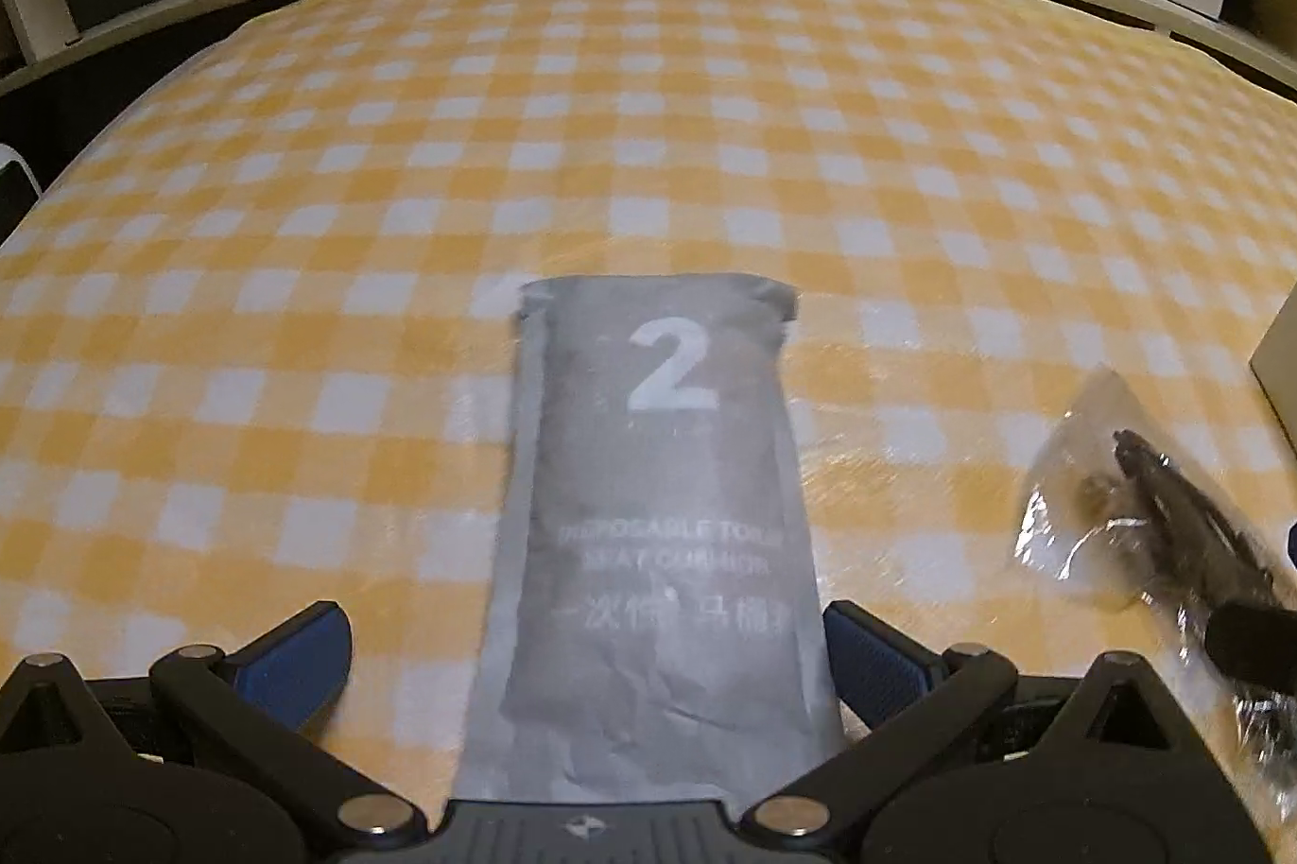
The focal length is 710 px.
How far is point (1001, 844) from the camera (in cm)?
4.6
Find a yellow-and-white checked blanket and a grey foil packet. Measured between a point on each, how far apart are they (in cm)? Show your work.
Yellow-and-white checked blanket: at (490, 150), depth ≈ 25.8 cm
Grey foil packet: at (661, 510), depth ≈ 16.0 cm
Offset in the image plane ≈ 14.1 cm
Depth offset = 25.8 − 16.0 = 9.8 cm
Distance = √(offset in the image plane² + depth offset²) = √(14.1² + 9.8²) = 17.2 cm
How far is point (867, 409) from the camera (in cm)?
18.7
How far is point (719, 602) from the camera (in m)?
0.15
